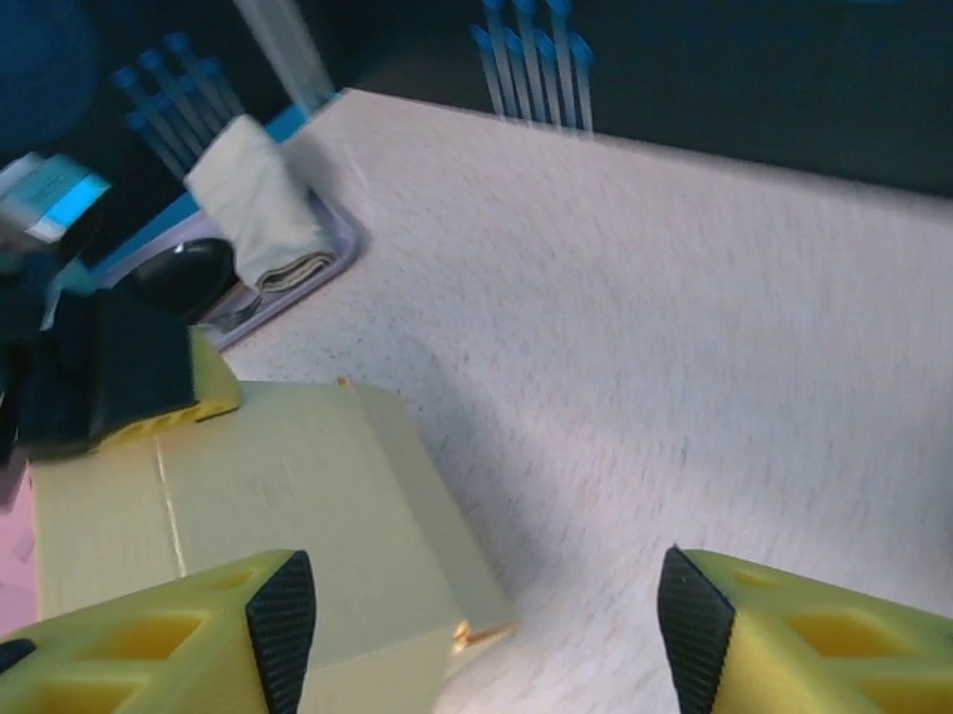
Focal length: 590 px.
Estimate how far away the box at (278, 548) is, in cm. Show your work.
Physical span: about 17.9 cm
Opposite edges: (36, 552), (475, 545)
Span in pixels = sqrt((475 - 36)^2 + (552 - 545)^2) = 439 px
Distance = focal length * physical span / span in pixels = 590 * 17.9 / 439 = 24.1 cm
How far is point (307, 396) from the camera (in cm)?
29.3
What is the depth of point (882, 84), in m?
0.380
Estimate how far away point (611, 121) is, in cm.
53.7
